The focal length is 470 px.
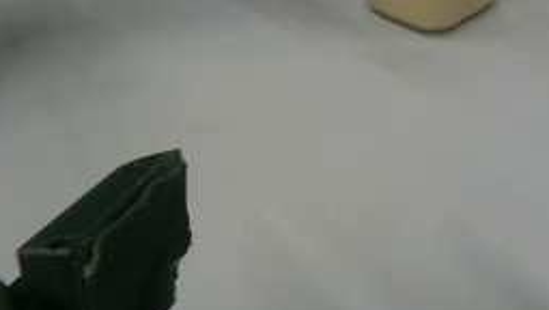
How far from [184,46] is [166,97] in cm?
6.4

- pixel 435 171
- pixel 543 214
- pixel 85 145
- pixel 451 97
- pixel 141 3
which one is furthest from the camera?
pixel 141 3

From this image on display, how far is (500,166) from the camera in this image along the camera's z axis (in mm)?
223

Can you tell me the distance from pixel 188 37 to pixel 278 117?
0.130 meters

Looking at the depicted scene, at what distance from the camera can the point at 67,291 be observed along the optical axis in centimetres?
6.7

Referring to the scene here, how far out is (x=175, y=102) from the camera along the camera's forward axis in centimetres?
31.0

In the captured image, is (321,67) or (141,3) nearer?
(321,67)

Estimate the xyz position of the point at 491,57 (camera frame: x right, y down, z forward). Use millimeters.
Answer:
(141, -64, 289)

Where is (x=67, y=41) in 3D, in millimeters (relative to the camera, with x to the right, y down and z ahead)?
(-164, -91, 396)

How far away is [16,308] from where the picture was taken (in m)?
0.069

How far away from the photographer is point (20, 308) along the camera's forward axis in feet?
0.228

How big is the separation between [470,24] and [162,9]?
0.835 feet

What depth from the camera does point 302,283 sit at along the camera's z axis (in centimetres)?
19.8

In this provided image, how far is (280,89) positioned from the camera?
0.990ft

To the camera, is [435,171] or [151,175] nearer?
[151,175]

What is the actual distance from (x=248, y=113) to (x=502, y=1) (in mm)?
215

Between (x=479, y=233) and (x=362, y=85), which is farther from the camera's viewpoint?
(x=362, y=85)

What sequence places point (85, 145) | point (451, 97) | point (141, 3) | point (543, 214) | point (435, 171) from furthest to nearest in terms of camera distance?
1. point (141, 3)
2. point (85, 145)
3. point (451, 97)
4. point (435, 171)
5. point (543, 214)

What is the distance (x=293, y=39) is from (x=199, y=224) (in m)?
0.170

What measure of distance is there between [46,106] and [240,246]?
7.55 inches

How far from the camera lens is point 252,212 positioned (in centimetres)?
23.2

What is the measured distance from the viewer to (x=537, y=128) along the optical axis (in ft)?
0.778

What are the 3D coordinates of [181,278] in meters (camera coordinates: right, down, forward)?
(-0.040, 0.054, 0.212)
